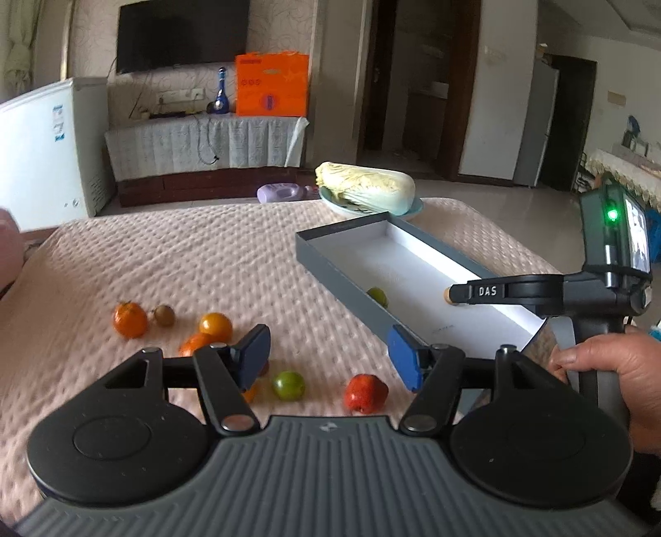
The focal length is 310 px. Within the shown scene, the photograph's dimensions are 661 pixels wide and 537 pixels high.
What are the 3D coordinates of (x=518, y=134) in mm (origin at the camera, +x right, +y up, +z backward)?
(1909, 1269, -2518)

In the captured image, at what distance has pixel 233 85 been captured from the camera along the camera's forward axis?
1.713 m

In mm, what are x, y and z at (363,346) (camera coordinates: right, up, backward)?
(34, -89, -303)

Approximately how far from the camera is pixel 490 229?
58.3 centimetres

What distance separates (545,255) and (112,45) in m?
3.260

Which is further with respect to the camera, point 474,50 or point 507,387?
point 474,50

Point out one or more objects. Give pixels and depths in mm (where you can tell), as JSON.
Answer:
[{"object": "purple bottle", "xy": [281, 193], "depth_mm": 1724}, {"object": "cabbage", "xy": [366, 186], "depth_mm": 553}, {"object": "white freezer", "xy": [46, 148]}, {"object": "long grey box", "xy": [331, 264]}]

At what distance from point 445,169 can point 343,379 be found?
284.2 cm

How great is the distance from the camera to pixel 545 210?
244.7 centimetres

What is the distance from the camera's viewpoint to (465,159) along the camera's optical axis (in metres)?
2.547

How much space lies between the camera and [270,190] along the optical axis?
1717mm

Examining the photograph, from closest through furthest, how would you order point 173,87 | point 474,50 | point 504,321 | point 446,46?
point 504,321 < point 173,87 < point 474,50 < point 446,46

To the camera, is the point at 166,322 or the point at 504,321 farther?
the point at 504,321

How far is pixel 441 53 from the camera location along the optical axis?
293.1cm

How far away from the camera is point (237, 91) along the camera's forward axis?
148.5 cm

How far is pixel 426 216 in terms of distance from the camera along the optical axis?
0.605 m

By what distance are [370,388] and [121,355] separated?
9.58 inches

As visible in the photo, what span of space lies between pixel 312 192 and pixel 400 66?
230.7 centimetres
